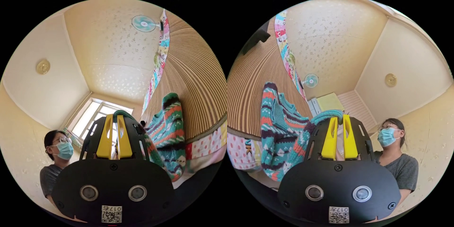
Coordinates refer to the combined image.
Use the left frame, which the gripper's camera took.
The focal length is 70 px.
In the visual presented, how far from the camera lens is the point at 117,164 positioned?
46 millimetres

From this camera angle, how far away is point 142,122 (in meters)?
1.140

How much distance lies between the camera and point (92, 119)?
3083 mm

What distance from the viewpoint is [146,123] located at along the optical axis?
3.498 feet

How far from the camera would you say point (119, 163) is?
0.047 meters
